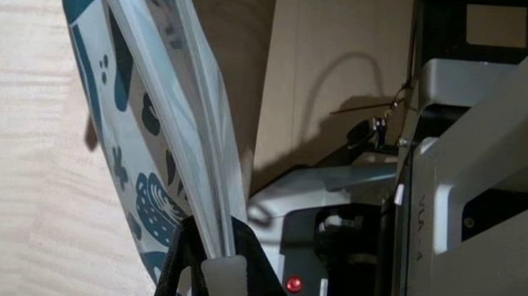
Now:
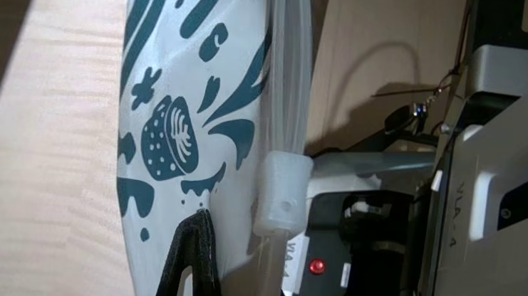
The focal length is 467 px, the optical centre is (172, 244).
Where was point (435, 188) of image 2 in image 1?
[397, 202]
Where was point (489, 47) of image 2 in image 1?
[437, 60]
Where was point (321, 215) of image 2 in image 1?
[295, 233]
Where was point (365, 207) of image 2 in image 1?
[338, 220]
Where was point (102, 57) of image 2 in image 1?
[46, 97]
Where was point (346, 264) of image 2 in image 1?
[323, 280]
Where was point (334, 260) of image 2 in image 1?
[311, 277]
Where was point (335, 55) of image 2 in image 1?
[298, 73]
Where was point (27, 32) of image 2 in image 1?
out of view
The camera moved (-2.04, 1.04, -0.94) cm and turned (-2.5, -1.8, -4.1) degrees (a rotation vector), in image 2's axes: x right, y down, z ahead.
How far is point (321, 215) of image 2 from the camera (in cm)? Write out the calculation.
Same point in image 1: (295, 233)
Lens distortion: small
Without the rotation = (295, 233) rotated by (2.5, 1.8, 4.1) degrees = (312, 222)
Parallax in x = 312 - 321 = -9 px, too small to triangulate
Estimated depth ≈ 82.1 cm
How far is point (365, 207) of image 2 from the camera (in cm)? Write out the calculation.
Same point in image 1: (338, 220)
Lens distortion: small
Without the rotation = (338, 220) rotated by (2.5, 1.8, 4.1) degrees = (357, 212)
Parallax in x = 357 - 365 = -8 px, too small to triangulate
Estimated depth ≈ 88.7 cm
